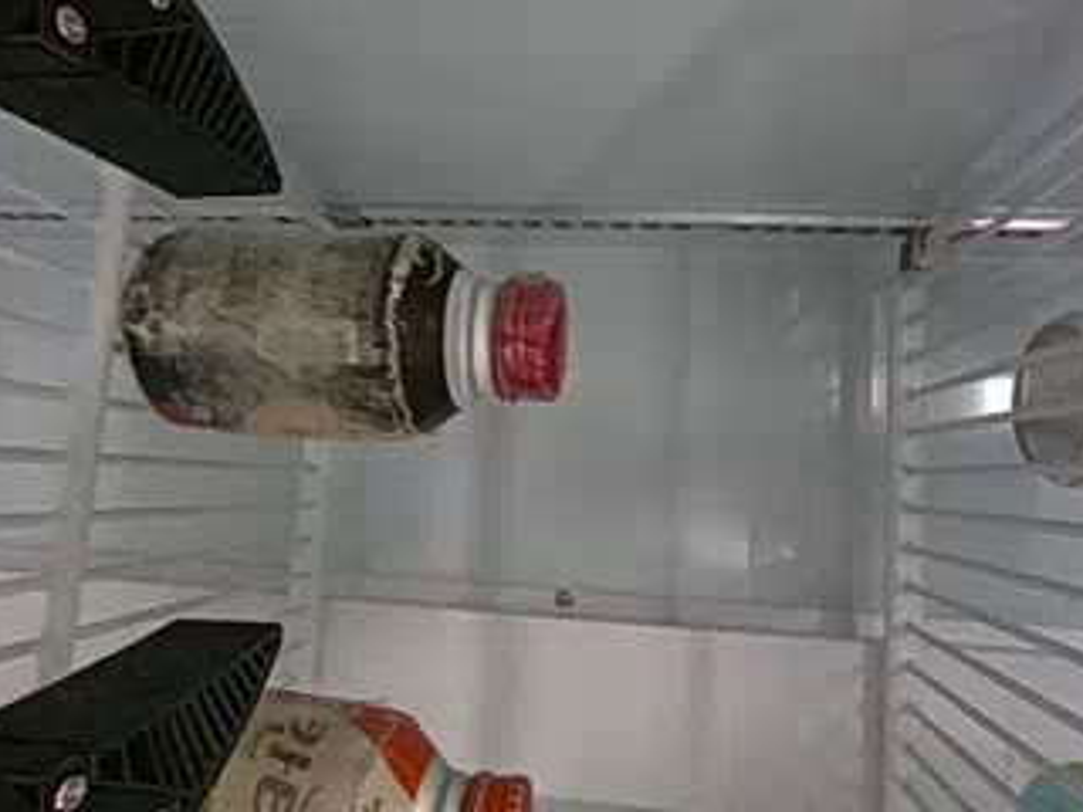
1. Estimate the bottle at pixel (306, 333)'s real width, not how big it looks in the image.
About 59 mm, judging by the image.
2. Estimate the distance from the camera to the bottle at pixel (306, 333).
About 206 mm.
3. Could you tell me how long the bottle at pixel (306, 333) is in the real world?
129 mm, roughly.
